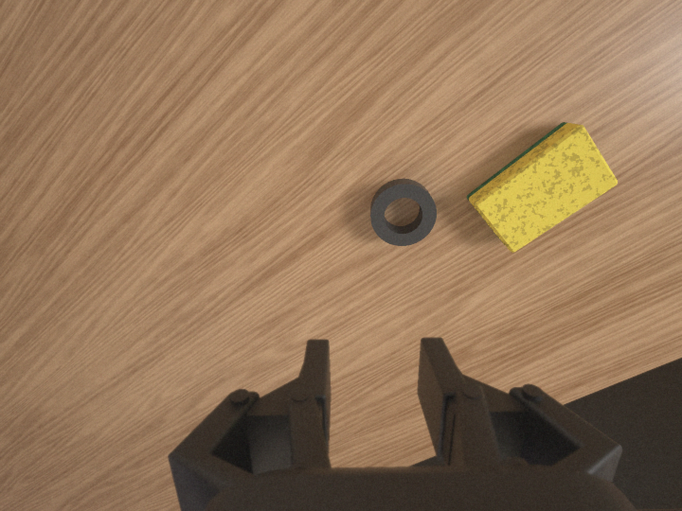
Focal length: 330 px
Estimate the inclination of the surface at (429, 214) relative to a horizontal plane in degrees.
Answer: Around 0 degrees
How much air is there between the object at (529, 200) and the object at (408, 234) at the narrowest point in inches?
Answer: Around 1 inch
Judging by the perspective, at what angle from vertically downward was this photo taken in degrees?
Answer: Around 26 degrees
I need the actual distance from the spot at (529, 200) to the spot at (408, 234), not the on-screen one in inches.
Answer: Around 4 inches
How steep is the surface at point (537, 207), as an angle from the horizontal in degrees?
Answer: Around 0 degrees
